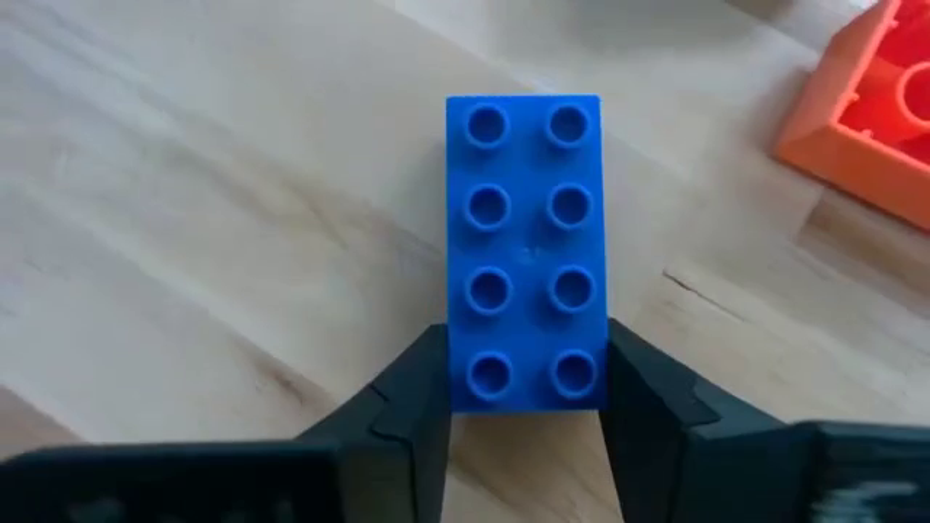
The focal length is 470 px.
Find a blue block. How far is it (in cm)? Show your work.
Location: (525, 176)
Endpoints: (524, 97), (528, 410)
Span in pixels = √((528 − 524)² + (410 − 97)²) = 313 px
Real span ≈ 6.2 cm
Distance = focal length × real span ÷ span in pixels = 470 × 6.2 ÷ 313 = 9.3 cm
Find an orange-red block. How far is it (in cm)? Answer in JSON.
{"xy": [853, 138], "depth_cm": 9.8}
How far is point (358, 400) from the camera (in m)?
0.071
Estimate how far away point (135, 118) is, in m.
0.121
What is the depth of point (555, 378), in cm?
8.7
